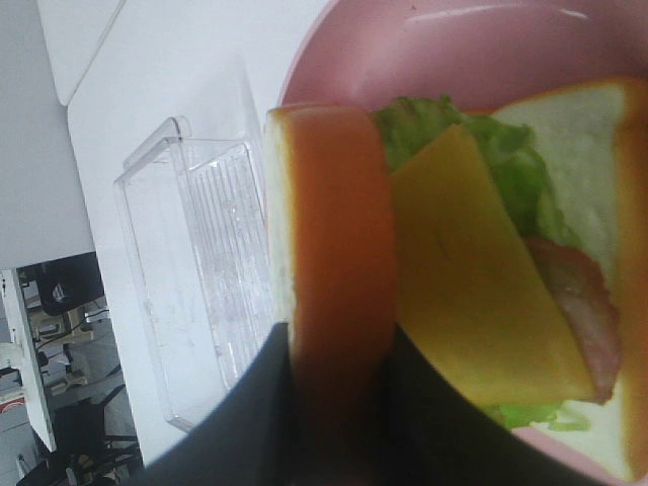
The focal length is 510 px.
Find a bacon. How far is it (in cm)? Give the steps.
Location: (572, 275)
Edge pixels: (558, 245), (615, 379)
Apparent span = sqrt((615 - 558)^2 + (379 - 245)^2) = 146 px
Physical span: about 3.8 cm
Depth = focal length * physical span / apparent span = 510 * 3.8 / 146 = 13.3 cm
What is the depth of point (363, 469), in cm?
9.7
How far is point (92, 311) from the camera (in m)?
2.988
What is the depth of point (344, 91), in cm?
21.5
